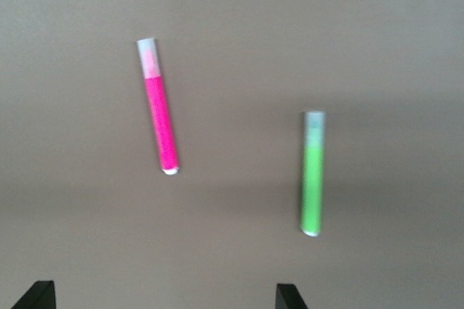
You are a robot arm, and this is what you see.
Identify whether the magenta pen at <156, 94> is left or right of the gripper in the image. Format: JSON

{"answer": "left"}

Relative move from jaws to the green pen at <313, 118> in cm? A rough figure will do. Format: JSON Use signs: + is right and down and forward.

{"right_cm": 13, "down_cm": -7, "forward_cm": 21}

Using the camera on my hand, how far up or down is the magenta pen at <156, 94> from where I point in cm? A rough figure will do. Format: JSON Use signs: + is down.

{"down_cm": -10}

